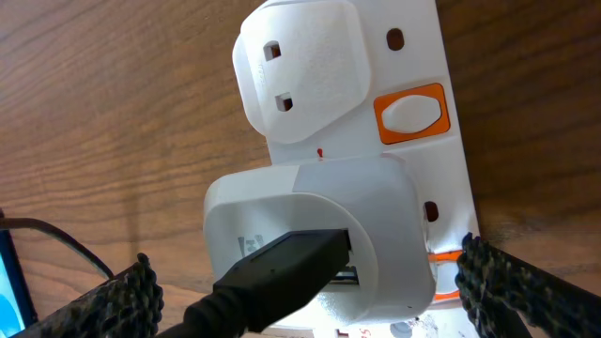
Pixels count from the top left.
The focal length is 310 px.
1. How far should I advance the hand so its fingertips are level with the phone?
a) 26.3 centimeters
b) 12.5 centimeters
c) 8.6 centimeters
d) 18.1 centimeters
b
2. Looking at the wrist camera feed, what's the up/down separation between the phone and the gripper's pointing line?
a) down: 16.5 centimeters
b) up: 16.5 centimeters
a
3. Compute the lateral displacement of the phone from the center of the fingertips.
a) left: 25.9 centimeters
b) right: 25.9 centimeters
a
